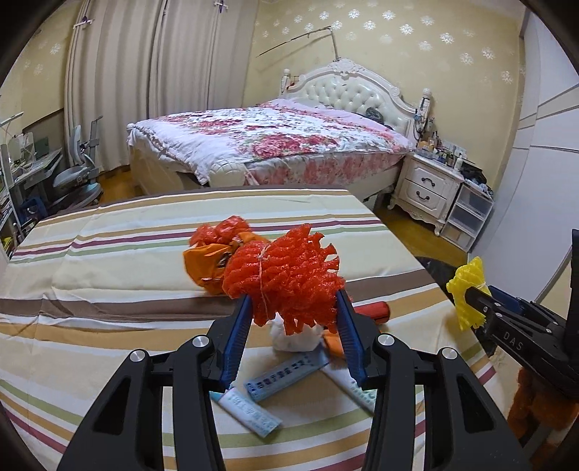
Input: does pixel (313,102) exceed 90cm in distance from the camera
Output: Yes.
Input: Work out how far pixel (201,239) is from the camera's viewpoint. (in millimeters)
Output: 232mm.
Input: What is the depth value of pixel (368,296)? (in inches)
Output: 9.2in.
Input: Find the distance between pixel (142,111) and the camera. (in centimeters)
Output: 174.5cm.
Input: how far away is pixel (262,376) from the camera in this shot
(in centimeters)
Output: 14.5cm.
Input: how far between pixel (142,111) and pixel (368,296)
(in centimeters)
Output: 280.6cm.
